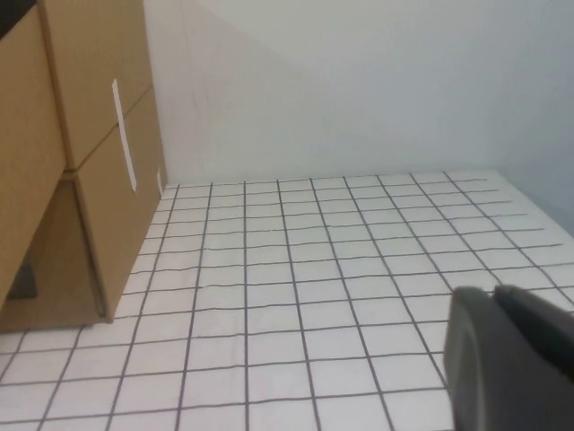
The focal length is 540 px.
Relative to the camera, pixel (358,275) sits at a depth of 0.539 m.
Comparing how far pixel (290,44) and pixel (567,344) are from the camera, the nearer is pixel (567,344).
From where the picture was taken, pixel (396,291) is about 0.508 m away.
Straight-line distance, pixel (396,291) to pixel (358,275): 0.046 m.
